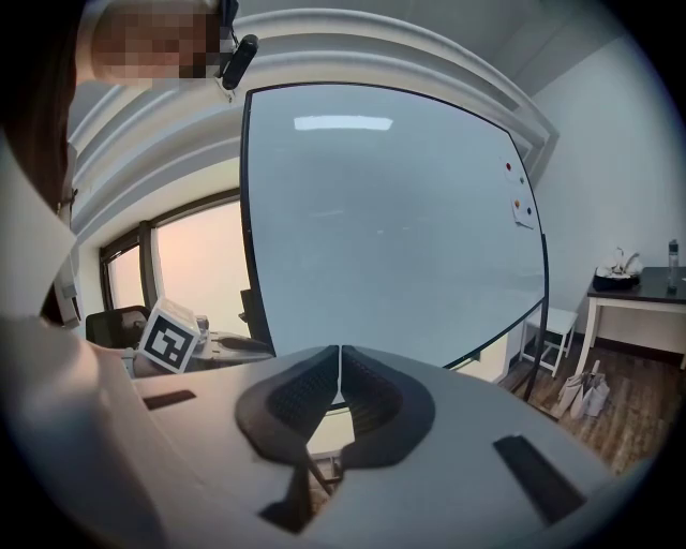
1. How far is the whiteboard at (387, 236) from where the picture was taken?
Around 347 millimetres.
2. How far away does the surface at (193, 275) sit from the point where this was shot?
Around 919 millimetres.
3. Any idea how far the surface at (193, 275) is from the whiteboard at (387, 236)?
The distance is about 1317 millimetres.
